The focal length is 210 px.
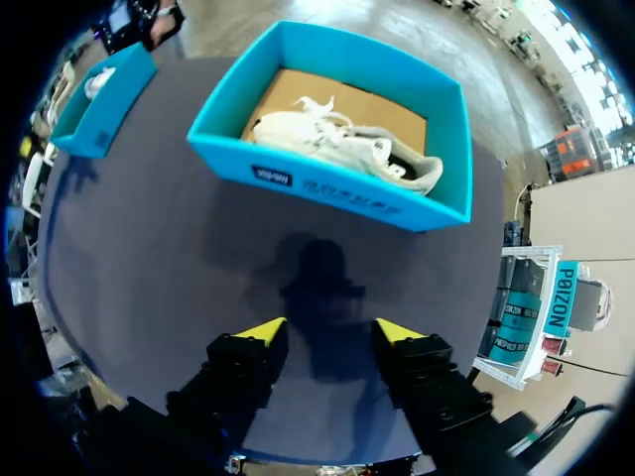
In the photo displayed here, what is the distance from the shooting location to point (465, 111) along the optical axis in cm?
25.5

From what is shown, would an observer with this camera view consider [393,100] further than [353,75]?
Yes

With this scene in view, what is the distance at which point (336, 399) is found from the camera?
33.2cm

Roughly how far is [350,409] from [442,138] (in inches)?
22.67

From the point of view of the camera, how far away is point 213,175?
0.309 metres

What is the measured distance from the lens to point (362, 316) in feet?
1.143

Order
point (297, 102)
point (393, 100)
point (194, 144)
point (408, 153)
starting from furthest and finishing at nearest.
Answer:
point (393, 100) → point (297, 102) → point (408, 153) → point (194, 144)

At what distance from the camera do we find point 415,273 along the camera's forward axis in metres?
0.371

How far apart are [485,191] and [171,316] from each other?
0.759 m

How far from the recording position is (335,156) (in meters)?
0.250

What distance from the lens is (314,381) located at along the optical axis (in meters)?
0.326

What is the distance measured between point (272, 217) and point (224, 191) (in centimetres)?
9.7

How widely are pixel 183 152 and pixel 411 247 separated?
475 mm

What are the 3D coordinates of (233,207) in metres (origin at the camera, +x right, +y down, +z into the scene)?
(-0.162, -0.060, 0.315)

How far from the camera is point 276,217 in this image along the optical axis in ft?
1.076

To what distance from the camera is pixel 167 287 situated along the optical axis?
0.932 ft

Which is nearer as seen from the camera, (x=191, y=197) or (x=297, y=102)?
(x=191, y=197)

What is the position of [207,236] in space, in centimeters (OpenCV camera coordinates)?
(-20.6, -1.2, 30.5)

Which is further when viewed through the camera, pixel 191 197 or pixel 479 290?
pixel 479 290

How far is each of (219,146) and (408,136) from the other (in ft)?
1.185

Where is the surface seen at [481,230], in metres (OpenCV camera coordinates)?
(0.366, -0.032, 0.414)

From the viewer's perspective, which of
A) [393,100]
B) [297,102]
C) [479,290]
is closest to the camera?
[297,102]

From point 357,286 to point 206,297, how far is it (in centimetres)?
26.0
